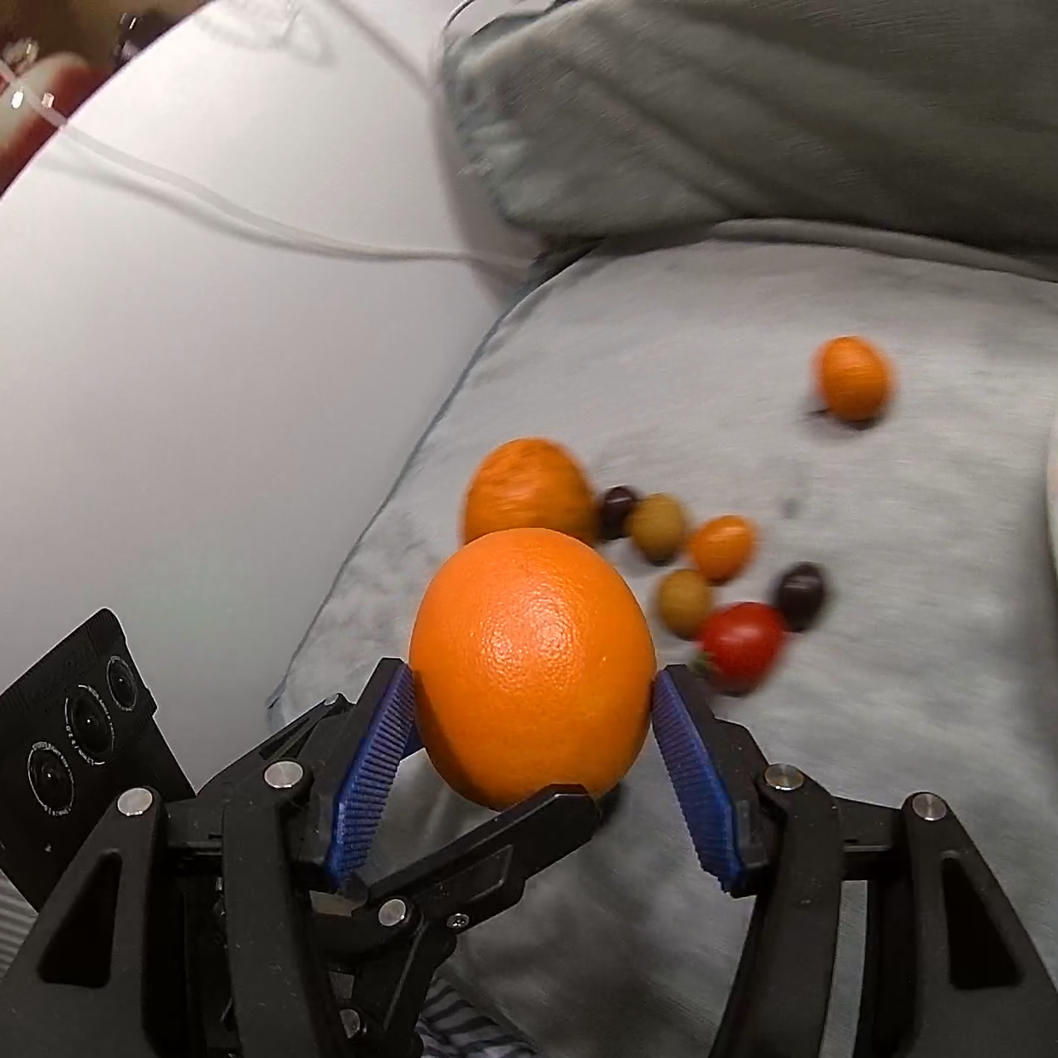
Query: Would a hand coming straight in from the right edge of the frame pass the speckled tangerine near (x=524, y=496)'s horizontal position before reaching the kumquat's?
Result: no
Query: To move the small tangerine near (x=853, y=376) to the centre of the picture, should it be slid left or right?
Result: left
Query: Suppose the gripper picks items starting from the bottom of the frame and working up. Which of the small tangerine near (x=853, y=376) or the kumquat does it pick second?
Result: the small tangerine
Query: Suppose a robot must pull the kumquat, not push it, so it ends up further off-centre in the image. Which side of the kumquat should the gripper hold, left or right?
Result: right
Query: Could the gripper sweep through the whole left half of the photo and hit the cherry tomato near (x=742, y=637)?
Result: no
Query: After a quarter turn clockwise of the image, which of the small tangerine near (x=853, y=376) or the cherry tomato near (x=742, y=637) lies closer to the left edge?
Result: the cherry tomato
